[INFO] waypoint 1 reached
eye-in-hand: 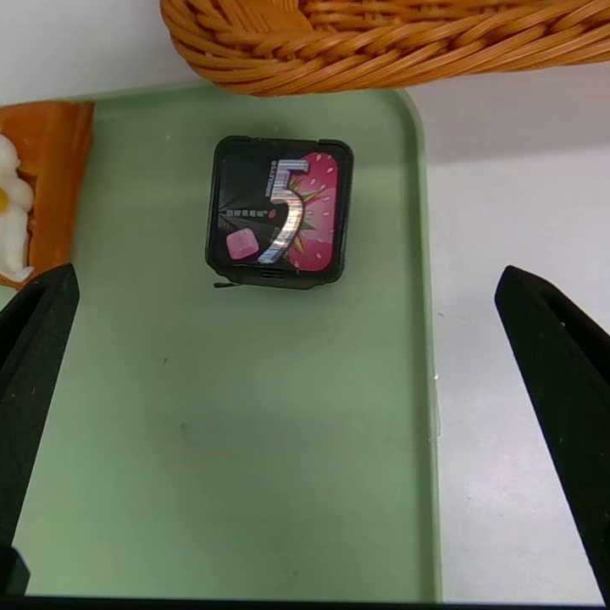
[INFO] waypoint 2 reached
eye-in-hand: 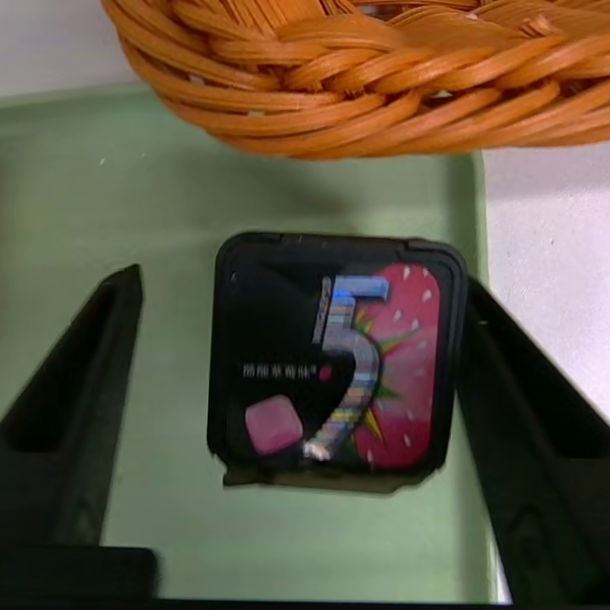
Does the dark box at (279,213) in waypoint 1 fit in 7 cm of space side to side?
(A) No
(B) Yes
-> B
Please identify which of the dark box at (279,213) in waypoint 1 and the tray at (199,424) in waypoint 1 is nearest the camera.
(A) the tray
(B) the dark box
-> B
